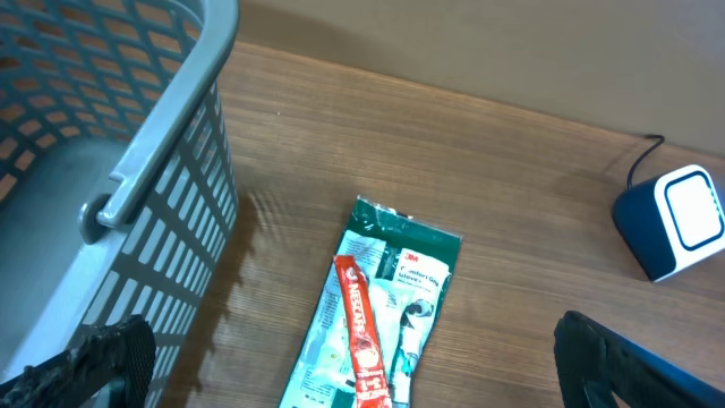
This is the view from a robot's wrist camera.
### From the tips of the fingers, how far is it to the grey lattice basket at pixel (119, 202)?
Around 12 centimeters, I'd say.

### how far r the fingers from the green plastic packet
34 centimeters away.

